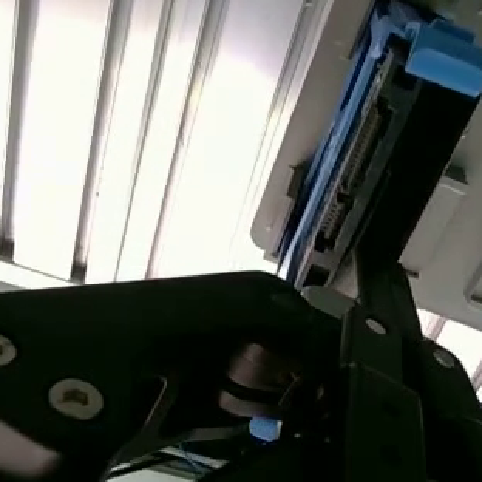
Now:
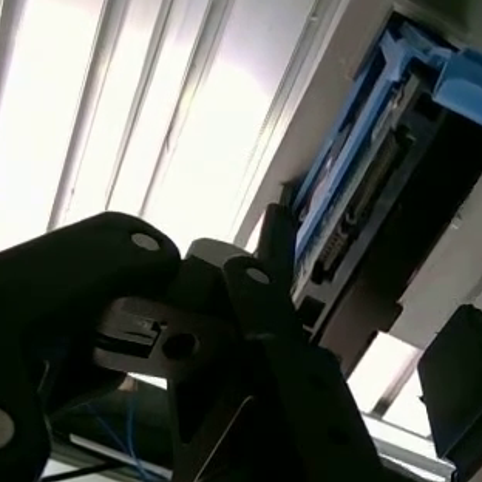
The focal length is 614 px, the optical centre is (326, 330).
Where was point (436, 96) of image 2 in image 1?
[408, 67]
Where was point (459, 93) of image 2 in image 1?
[428, 62]
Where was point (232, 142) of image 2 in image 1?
[241, 132]
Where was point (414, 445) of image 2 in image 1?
hidden
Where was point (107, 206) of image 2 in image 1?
[130, 204]
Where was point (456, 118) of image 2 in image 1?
[431, 86]
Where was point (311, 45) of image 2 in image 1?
[307, 30]
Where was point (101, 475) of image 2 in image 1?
[152, 469]
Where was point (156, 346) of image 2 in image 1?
moved
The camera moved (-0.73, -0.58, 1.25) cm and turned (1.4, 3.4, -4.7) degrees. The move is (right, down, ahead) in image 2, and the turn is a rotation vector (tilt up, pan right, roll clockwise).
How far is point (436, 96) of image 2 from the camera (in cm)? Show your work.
In image 1: (408, 67)
Lens distortion: small
Corrected for the turn = (408, 67) rotated by (-1.4, -3.4, 4.7) degrees = (391, 92)
Disparity in x = 391 - 436 = -45 px
Pixels from centre = 391 - 326 = 65 px
Depth = (focal length * move right - pixels from centre * move ahead) / disparity = (614 * (-0.73) - 65 * 1.25) / (-45) = (-448.22 - 81.25) / (-45) = -529.47 / (-45) = 11.8 cm
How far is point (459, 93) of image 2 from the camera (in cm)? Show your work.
In image 1: (428, 62)
Lens distortion: small
Corrected for the turn = (428, 62) rotated by (-1.4, -3.4, 4.7) degrees = (411, 90)
Disparity in x = 411 - 459 = -48 px
Pixels from centre = 411 - 326 = 85 px
Depth = (focal length * move right - pixels from centre * move ahead) / disparity = (614 * (-0.73) - 85 * 1.25) / (-48) = (-448.22 - 106.25) / (-48) = -554.47 / (-48) = 11.6 cm
